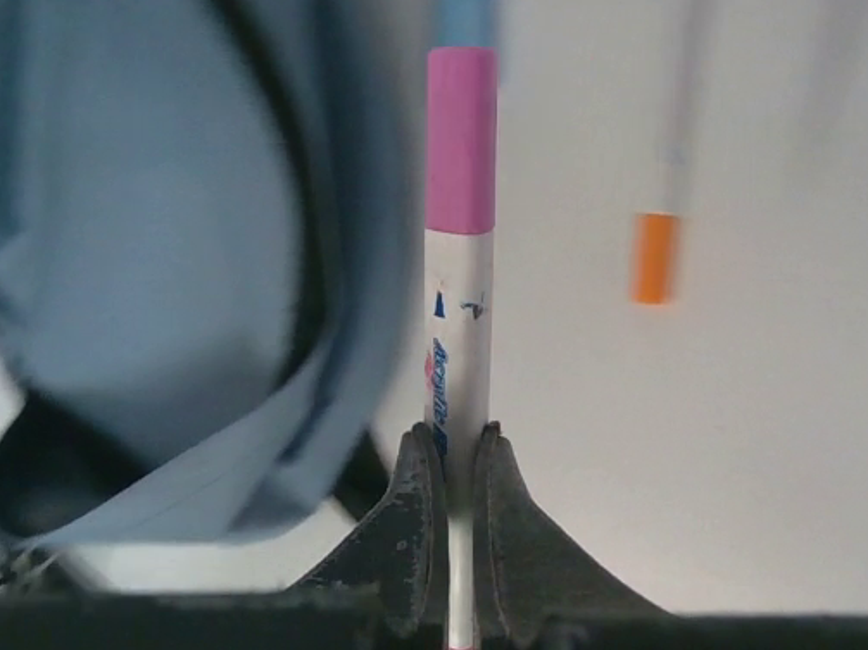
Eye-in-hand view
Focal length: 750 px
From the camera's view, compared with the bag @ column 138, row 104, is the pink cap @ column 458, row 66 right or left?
Right
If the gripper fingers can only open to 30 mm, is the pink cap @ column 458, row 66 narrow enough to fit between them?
Yes
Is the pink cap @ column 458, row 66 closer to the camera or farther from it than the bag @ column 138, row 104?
Closer
